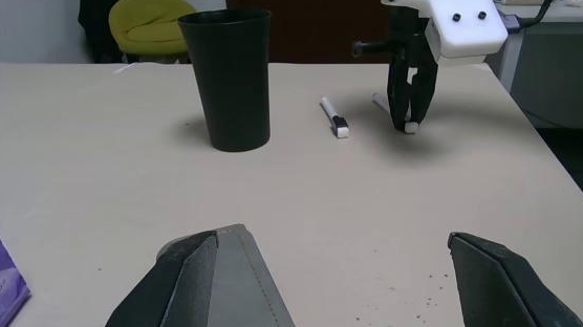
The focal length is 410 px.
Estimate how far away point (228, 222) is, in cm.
30.1
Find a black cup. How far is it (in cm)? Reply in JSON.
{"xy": [228, 41], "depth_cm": 33.4}
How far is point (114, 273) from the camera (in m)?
0.259
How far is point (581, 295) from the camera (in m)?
0.225
